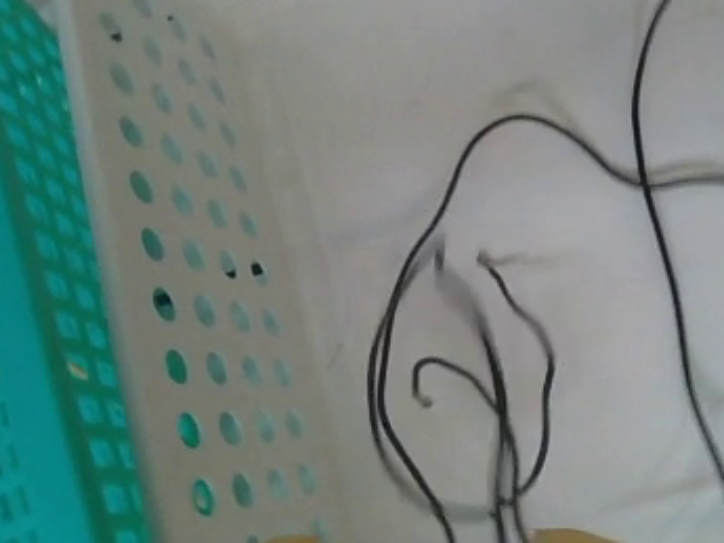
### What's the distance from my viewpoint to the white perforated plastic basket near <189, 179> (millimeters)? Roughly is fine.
218 mm

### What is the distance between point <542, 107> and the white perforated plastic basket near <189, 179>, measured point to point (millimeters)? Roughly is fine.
101 mm

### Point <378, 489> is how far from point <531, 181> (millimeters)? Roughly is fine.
98 mm

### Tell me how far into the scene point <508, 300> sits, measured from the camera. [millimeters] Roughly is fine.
231 mm

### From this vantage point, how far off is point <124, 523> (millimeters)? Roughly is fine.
162 mm

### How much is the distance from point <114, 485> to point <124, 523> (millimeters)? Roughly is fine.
8 mm

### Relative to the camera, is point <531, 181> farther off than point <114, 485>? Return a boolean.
True

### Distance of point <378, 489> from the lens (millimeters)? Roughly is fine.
234 mm

